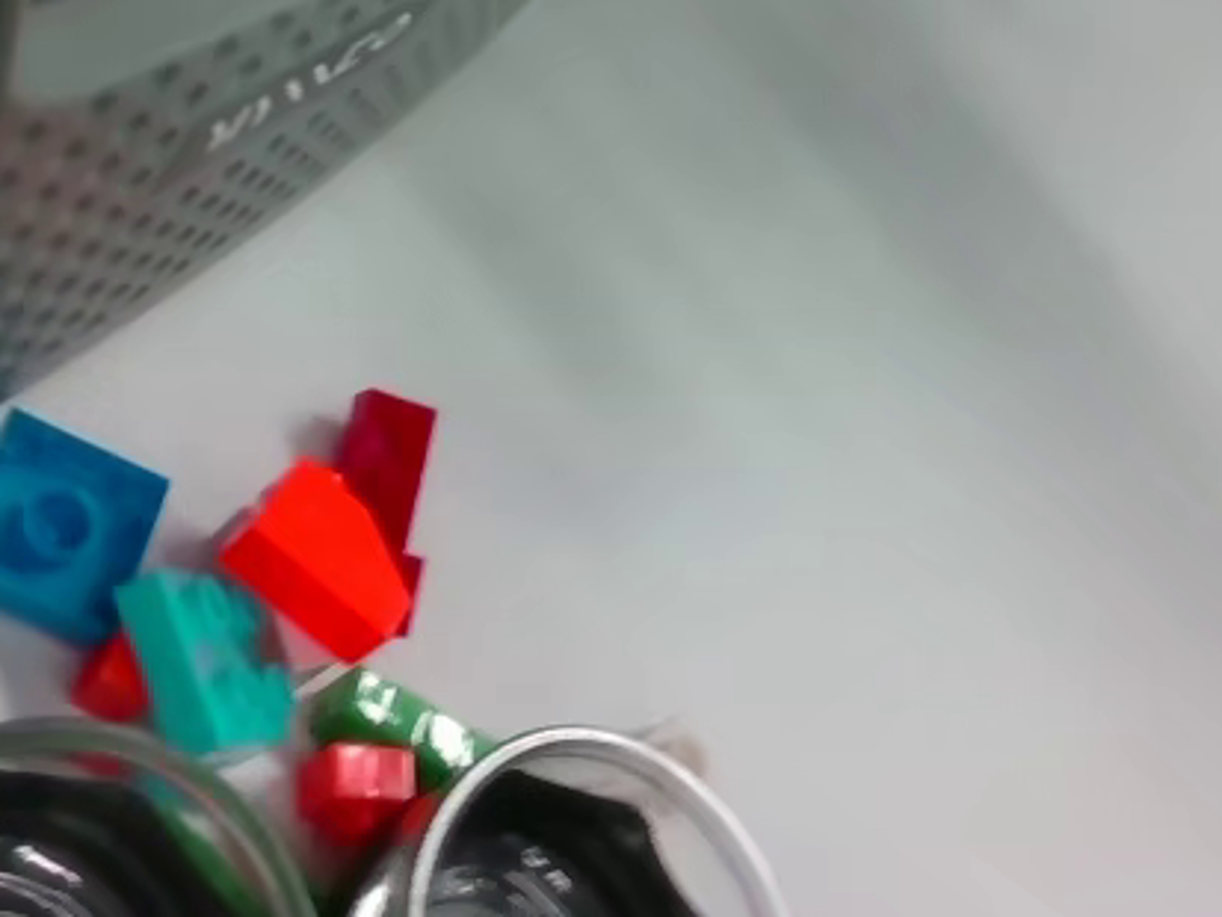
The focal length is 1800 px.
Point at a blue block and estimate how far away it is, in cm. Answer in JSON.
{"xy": [54, 528], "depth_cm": 31.6}
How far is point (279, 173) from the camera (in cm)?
31.5
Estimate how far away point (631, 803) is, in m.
0.33
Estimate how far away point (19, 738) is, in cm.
25.8
